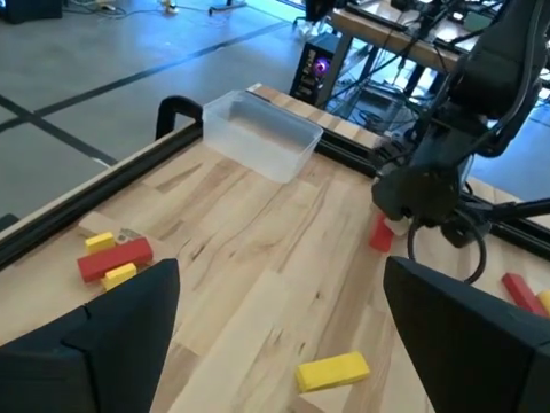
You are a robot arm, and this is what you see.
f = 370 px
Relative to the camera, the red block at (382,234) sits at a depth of 57 cm.
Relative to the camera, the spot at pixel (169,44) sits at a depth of 329 cm.
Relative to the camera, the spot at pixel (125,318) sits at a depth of 7 cm.
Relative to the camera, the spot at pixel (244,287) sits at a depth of 44 cm.
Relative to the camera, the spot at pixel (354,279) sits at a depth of 50 cm.
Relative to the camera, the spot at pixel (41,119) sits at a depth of 198 cm.
